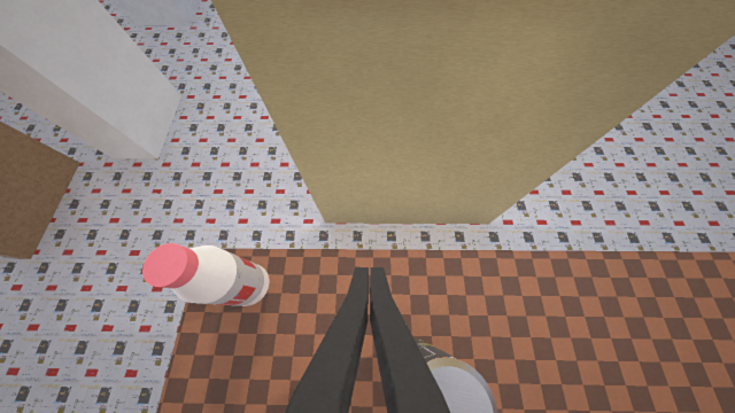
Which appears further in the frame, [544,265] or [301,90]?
[301,90]

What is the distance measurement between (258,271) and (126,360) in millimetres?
1246

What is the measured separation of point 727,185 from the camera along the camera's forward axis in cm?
127.8

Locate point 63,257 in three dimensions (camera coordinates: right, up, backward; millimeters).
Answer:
(-1399, -235, -1191)

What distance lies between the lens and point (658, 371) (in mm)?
262

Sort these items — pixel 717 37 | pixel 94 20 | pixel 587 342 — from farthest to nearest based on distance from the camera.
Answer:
pixel 94 20, pixel 717 37, pixel 587 342

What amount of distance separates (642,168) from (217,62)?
2.509 m

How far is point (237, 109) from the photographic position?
1.515 m

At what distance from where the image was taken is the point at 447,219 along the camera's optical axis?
1171mm

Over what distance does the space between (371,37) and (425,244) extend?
93.6cm

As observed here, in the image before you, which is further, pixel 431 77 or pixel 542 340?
pixel 431 77

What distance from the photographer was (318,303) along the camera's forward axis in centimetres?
29.2

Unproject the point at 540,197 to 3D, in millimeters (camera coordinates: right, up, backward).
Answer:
(847, 42, -1268)

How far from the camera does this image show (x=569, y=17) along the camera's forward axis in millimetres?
374

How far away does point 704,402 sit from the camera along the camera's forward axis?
252mm

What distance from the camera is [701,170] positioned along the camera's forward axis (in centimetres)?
131.2

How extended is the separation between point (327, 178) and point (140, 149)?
3.765 feet

